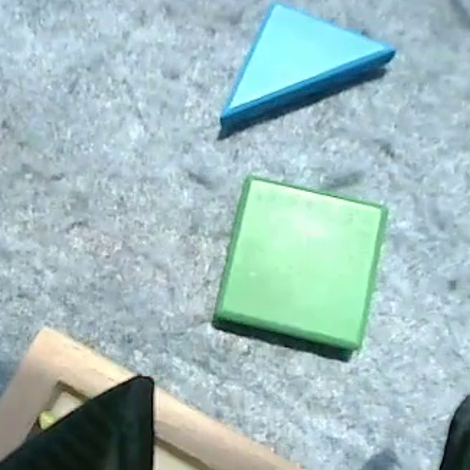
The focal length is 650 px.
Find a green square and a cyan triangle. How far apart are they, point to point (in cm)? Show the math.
Green square: pixel (299, 263), depth ≈ 15.3 cm
Cyan triangle: pixel (299, 59), depth ≈ 16.1 cm
Gap across the image ≈ 5.0 cm
Depth gap = 16.1 - 15.3 = 0.8 cm
Straight-line distance = sqrt(gap across the image^2 + depth gap^2) = sqrt(5.0^2 + 0.8^2) = 5.1 cm
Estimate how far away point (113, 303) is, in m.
0.16
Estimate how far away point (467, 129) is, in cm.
16.6
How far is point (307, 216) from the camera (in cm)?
15.5
